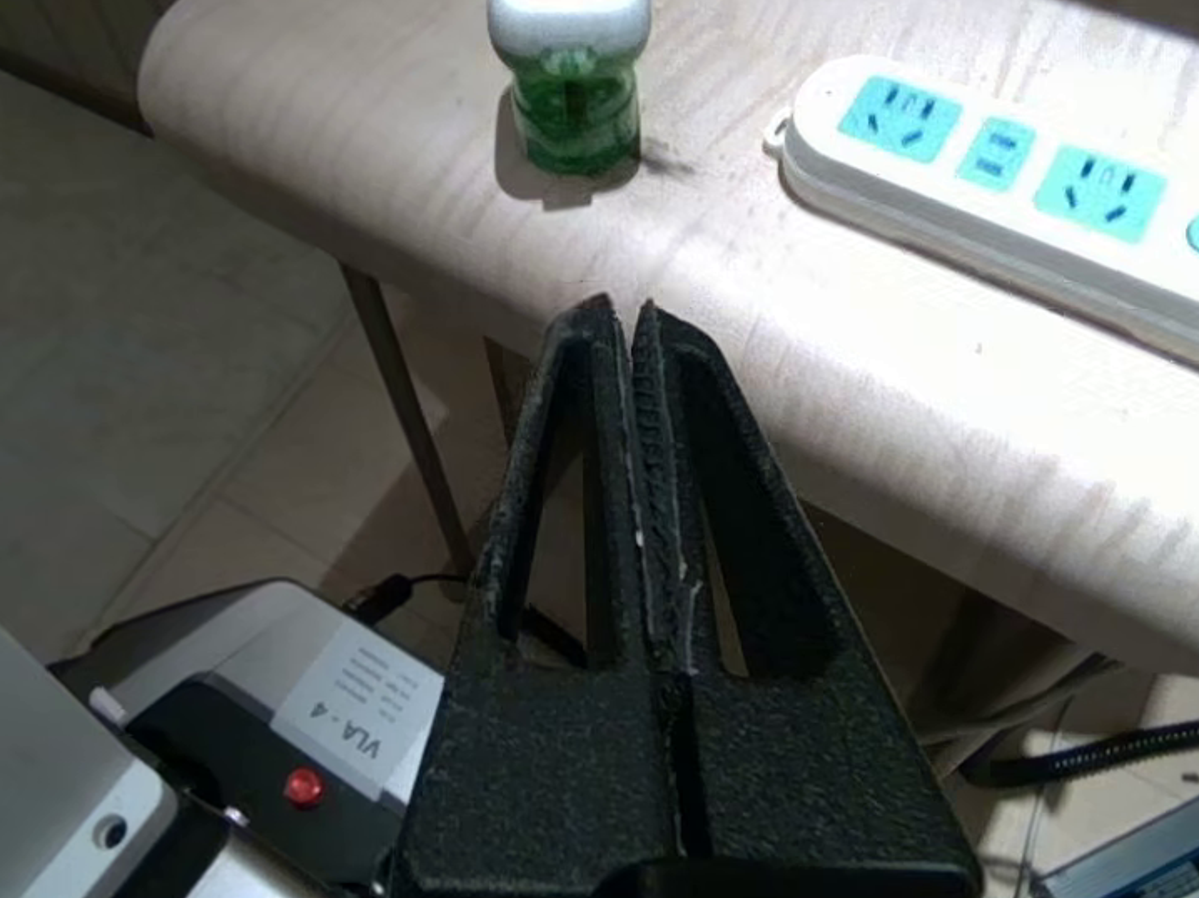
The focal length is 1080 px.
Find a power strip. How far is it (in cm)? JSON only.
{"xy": [1134, 239], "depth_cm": 32.0}
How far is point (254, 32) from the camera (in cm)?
43.4
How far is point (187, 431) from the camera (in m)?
1.211
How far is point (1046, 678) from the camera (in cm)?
54.3
